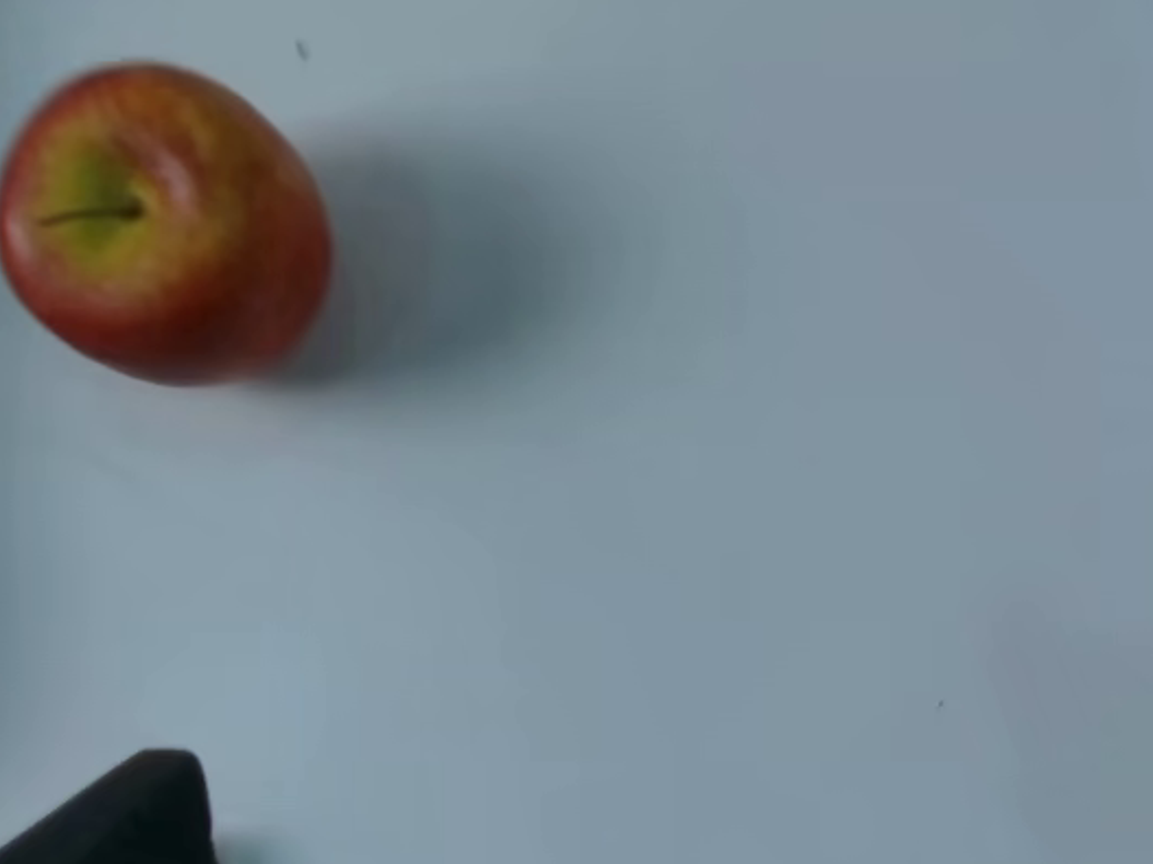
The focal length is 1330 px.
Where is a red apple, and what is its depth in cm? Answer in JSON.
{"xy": [162, 222], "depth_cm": 32.2}
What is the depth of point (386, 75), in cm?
41.7
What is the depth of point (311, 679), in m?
0.387
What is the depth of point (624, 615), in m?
0.388
